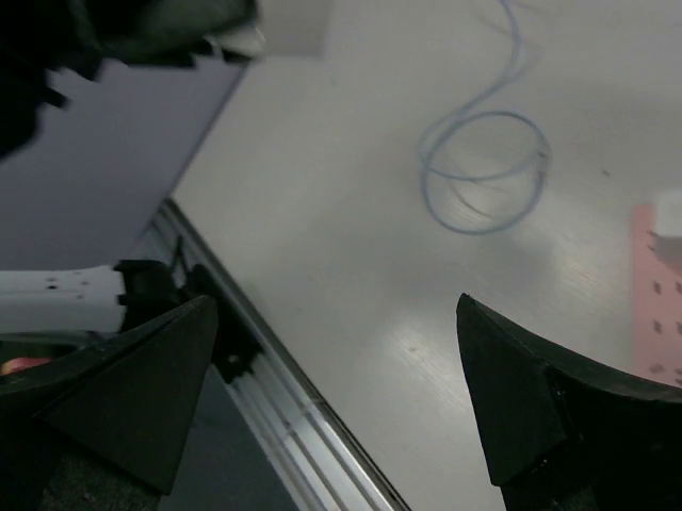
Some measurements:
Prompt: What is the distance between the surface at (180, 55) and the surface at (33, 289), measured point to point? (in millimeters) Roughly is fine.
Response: approximately 325 millimetres

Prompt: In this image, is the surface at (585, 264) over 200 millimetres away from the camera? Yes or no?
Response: yes

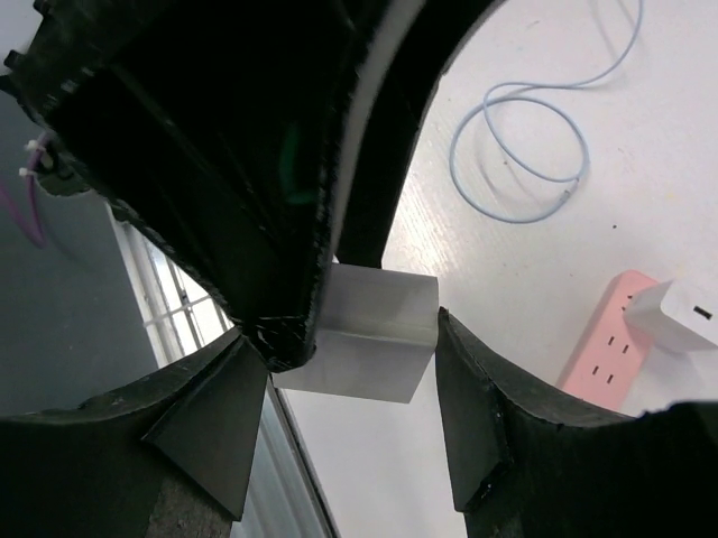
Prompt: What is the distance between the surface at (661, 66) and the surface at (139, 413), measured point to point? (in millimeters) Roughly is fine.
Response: approximately 542 millimetres

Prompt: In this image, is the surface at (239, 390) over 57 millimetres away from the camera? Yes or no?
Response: yes

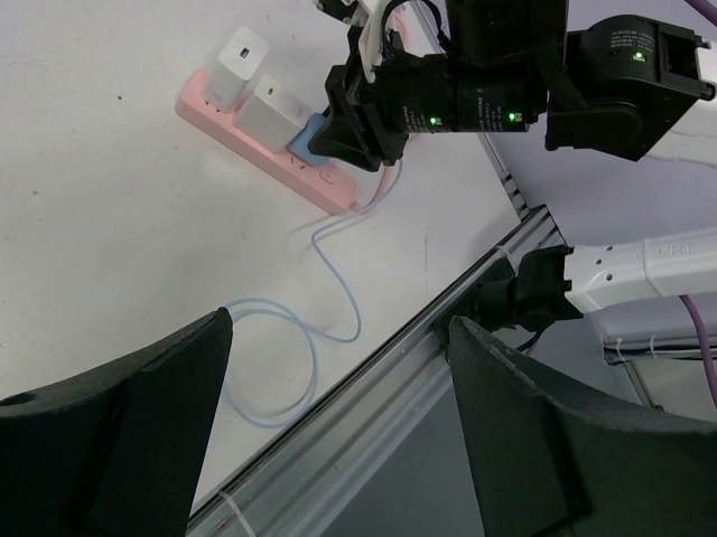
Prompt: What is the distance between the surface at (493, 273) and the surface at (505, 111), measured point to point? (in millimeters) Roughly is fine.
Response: approximately 373 millimetres

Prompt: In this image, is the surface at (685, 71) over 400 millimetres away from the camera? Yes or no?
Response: no

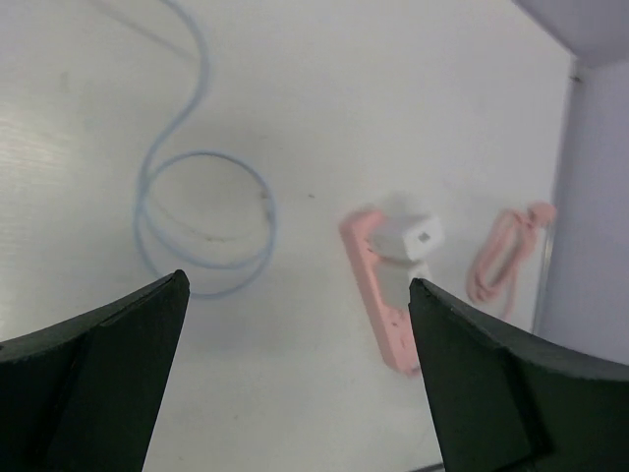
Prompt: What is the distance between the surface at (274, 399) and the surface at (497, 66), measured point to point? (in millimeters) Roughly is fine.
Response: approximately 565 millimetres

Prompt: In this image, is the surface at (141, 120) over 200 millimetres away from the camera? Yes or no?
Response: yes

